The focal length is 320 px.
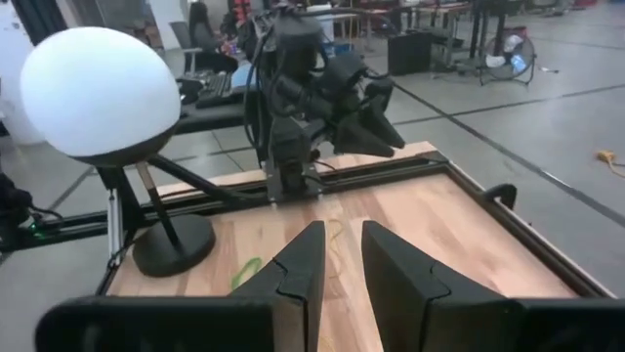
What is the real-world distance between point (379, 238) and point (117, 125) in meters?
0.454

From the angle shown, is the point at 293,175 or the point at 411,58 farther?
the point at 411,58

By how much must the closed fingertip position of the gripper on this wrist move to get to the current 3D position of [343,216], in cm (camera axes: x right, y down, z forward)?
(5.2, 6.2, 55.2)

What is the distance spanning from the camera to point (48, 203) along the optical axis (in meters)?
2.552

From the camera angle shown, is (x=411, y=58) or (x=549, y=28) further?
(x=549, y=28)

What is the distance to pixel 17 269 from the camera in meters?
0.628

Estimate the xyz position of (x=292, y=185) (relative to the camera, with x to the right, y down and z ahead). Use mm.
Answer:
(-47, 17, 717)

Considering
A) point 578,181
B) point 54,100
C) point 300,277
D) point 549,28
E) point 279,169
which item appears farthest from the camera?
point 549,28

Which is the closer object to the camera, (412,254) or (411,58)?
(412,254)

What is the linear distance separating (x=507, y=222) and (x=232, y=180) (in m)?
0.617

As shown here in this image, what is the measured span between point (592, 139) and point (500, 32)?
209.5 centimetres

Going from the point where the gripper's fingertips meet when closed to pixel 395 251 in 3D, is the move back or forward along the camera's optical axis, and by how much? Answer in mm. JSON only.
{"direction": "back", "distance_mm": 29}

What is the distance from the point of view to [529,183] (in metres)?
2.117

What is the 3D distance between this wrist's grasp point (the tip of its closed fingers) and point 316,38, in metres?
0.355

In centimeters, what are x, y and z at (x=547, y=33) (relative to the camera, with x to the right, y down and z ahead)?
(368.2, -226.5, 494.9)

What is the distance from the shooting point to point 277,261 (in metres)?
0.074

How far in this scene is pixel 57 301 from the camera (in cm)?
53.8

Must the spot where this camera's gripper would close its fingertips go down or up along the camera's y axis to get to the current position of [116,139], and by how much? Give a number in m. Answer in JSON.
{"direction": "up", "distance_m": 0.072}

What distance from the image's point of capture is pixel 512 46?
149.19 inches

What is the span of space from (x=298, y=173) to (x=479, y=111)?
10.071 ft

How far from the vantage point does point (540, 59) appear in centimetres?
428.6

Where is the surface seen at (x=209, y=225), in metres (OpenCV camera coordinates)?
(-0.212, 0.097, 0.648)

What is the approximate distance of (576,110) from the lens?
2.987m

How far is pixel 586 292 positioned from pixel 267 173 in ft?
2.094

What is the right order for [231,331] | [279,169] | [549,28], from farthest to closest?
[549,28] > [279,169] > [231,331]

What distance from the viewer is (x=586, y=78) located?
11.742 feet

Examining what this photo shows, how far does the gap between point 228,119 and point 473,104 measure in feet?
9.942
